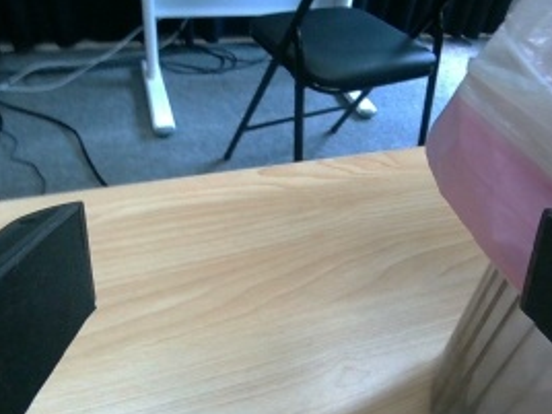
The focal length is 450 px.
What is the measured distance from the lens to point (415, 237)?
1.098 ft

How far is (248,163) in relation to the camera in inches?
54.75

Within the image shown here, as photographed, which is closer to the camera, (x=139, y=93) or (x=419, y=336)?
(x=419, y=336)

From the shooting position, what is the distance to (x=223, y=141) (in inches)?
57.82

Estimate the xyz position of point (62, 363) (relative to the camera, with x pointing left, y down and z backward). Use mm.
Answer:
(113, 83, -233)

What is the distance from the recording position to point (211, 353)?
0.811 ft

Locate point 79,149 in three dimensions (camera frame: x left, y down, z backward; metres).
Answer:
(0.608, -0.178, -1.363)

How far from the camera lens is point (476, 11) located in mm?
2248

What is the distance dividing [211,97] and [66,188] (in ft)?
2.194

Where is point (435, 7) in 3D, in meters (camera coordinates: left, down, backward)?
(-0.391, -0.491, -1.101)

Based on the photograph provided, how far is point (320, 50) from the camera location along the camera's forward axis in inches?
39.31

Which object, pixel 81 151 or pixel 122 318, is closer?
pixel 122 318

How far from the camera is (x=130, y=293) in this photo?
27.1cm

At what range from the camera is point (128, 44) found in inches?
73.30

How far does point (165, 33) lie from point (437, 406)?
1936 millimetres

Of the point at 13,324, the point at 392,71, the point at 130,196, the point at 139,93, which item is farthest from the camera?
the point at 139,93

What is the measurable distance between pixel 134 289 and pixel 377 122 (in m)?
1.497

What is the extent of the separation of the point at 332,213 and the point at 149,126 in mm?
1267

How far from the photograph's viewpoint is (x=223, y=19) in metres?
1.938

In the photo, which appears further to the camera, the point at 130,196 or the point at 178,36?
the point at 178,36

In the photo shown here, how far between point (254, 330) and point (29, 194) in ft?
3.755

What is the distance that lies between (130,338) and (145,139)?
4.187ft

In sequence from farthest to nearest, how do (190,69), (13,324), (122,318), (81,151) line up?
(190,69) → (81,151) → (122,318) → (13,324)
